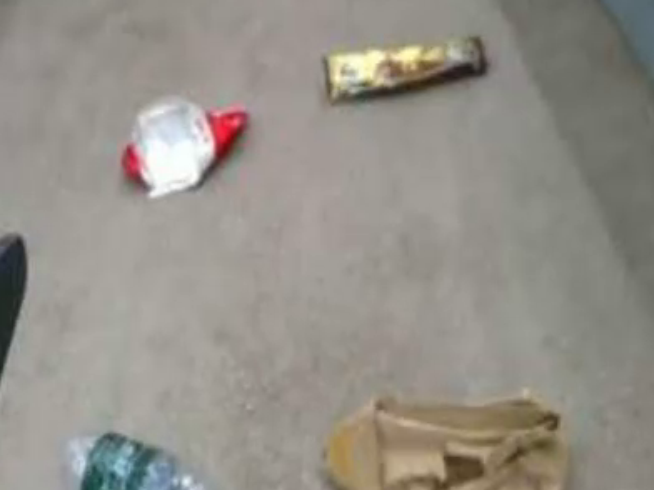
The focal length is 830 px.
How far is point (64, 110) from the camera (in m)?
1.197
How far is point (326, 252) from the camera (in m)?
0.852
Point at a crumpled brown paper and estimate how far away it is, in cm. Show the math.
Location: (449, 460)
Edge pixels: (326, 471), (568, 465)
Span in pixels = √((568 − 326)² + (471 − 465)²) = 242 px
Physical span ≈ 17.8 cm
Distance = focal length × physical span / span in pixels = 830 × 17.8 / 242 = 61.0 cm
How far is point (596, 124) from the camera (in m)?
0.905
